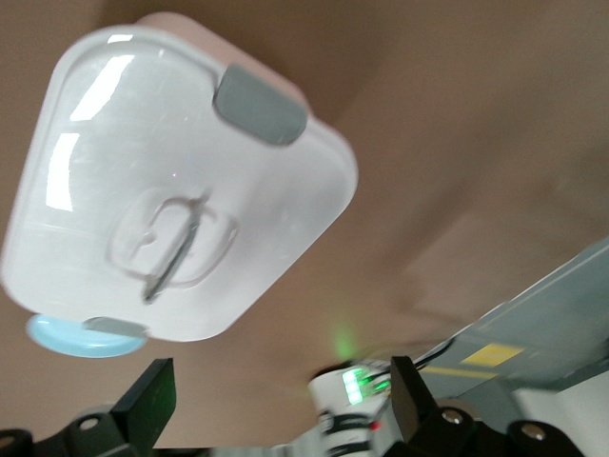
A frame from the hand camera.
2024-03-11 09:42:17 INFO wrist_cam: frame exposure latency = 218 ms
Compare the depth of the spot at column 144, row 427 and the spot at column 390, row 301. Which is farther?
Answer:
The spot at column 390, row 301.
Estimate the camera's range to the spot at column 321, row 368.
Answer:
95.6 cm.
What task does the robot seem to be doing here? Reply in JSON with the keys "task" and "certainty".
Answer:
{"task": "possibly reaching toward or working around a lidded container on a brown surface", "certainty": "low"}
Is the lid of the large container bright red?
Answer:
No, the lid is white.
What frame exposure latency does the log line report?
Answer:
The log line reports a frame exposure latency of 218 ms.
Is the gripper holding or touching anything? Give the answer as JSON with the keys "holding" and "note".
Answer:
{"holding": null, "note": "the dark jaws are apart with nothing visible between them that they clearly grip"}
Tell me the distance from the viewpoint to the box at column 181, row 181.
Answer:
28.7 cm.
